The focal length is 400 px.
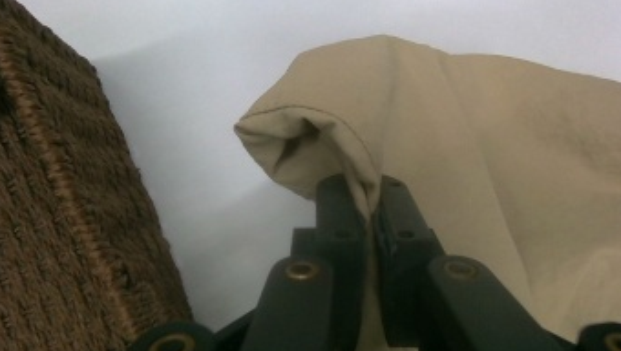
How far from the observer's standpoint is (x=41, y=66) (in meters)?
0.182

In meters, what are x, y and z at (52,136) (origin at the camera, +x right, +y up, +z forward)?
(-0.104, 0.016, 0.162)

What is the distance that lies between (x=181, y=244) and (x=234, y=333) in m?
0.225

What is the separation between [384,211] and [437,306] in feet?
0.096

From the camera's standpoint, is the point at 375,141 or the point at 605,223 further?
the point at 605,223

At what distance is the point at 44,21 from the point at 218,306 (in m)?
0.228

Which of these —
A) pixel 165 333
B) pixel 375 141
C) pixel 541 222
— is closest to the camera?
pixel 165 333

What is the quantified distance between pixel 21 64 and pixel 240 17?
161 mm

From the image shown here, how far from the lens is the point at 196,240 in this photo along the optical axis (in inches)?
10.95

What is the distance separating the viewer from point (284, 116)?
0.339ft

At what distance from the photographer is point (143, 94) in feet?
0.914

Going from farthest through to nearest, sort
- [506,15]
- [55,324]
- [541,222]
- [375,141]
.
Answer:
[506,15], [55,324], [541,222], [375,141]

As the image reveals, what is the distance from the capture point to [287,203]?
0.287 metres

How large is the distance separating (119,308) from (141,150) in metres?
0.138

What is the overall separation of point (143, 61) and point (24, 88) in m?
0.129

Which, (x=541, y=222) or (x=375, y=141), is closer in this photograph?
(x=375, y=141)

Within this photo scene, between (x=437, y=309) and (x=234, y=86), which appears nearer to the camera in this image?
(x=437, y=309)

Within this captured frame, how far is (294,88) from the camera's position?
0.377 feet

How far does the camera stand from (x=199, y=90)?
28.4 centimetres

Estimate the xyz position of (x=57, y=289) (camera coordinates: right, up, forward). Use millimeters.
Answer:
(-163, -74, 256)

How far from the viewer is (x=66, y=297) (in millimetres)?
257

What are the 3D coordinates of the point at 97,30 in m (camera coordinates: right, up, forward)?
(-0.146, 0.100, 0.277)

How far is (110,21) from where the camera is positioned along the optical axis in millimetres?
279
